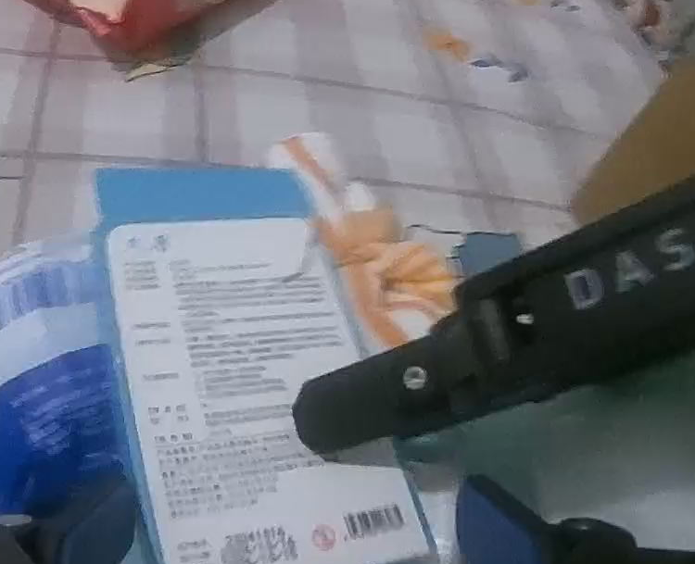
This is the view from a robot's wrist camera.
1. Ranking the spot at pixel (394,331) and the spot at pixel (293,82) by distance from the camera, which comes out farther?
The spot at pixel (293,82).
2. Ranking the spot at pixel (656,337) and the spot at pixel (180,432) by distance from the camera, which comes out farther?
The spot at pixel (180,432).
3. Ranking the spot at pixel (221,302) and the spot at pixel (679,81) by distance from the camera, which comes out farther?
The spot at pixel (679,81).
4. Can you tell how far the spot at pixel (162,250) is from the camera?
About 177 mm.
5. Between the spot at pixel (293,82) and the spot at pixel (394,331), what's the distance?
About 186 mm.
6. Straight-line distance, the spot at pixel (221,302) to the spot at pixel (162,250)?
About 22 mm.
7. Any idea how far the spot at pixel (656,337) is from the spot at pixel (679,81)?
About 246 mm.
